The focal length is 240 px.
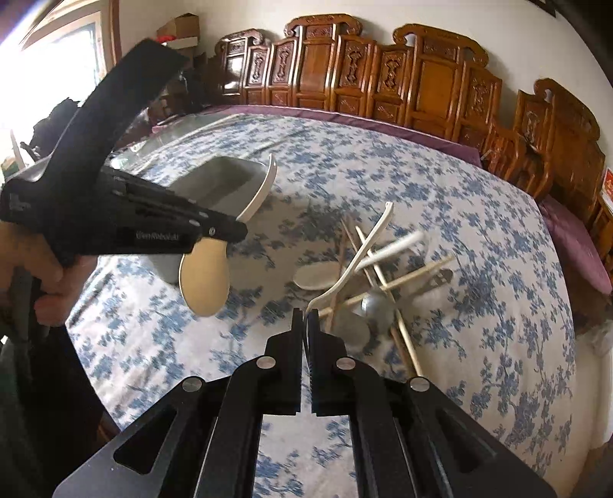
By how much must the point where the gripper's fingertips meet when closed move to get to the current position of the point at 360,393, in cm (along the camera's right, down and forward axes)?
(1.6, 0.6, -6.6)

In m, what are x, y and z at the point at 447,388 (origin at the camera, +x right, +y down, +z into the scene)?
(0.133, 0.121, 0.166)

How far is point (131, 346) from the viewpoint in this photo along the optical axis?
0.192 meters

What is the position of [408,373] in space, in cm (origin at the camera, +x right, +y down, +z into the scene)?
(9.3, 10.4, 18.1)

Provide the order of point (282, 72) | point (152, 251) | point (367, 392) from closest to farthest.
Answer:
point (367, 392) → point (152, 251) → point (282, 72)

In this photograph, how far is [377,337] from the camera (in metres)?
0.207

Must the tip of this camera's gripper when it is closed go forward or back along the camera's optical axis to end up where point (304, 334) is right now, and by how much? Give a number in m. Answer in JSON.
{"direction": "back", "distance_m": 0.021}

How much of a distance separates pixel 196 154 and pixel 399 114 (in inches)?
41.26

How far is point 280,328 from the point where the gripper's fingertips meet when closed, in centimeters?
9.6

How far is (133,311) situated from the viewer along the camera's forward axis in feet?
0.729

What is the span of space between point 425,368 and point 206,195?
40.1 cm

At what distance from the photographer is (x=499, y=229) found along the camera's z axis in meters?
0.316

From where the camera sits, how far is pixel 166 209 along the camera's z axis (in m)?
0.113

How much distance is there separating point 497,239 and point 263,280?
0.372m

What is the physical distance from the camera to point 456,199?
369 mm

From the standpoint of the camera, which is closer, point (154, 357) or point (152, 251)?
point (152, 251)

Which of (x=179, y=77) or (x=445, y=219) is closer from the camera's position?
(x=445, y=219)

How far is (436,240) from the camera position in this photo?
0.966ft

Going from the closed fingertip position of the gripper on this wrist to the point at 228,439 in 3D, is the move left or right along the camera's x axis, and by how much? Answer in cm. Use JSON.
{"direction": "left", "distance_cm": 2.1}

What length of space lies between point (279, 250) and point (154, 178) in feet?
1.311

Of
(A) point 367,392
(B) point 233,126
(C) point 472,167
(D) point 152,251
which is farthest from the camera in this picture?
(B) point 233,126

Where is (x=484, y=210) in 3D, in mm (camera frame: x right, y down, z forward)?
(346, -94, 351)

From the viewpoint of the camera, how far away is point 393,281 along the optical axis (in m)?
0.251

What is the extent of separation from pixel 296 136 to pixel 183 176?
345 millimetres

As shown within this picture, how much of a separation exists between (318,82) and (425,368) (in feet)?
4.892

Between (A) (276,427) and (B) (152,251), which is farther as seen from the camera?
(A) (276,427)

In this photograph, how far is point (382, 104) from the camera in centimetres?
102.2
